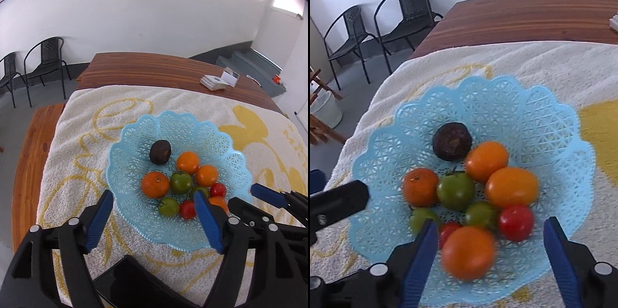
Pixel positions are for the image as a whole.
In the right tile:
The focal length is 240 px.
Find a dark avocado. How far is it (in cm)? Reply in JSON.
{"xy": [452, 142], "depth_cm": 23.5}
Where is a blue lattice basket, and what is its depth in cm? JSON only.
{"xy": [532, 115], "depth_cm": 22.4}
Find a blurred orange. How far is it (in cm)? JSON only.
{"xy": [468, 252], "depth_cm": 14.8}
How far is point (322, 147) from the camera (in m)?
1.674
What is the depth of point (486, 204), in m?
0.190
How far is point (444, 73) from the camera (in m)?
0.366
